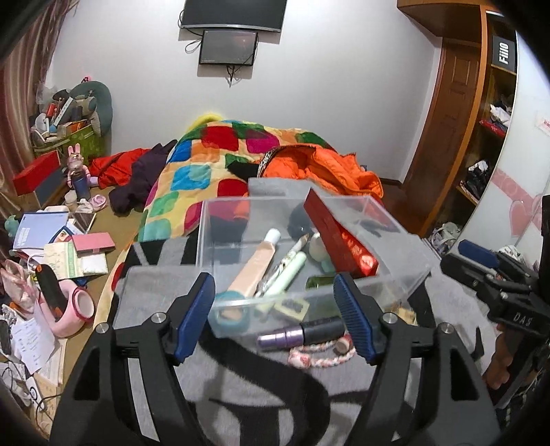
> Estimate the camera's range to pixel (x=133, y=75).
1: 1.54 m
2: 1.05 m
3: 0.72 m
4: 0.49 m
2
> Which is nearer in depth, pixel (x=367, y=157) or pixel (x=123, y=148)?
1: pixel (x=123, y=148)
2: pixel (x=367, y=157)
1
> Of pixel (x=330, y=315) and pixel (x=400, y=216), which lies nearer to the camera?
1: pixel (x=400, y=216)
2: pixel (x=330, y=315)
2
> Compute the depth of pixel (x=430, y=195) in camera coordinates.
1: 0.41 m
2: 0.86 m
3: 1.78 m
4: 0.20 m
3
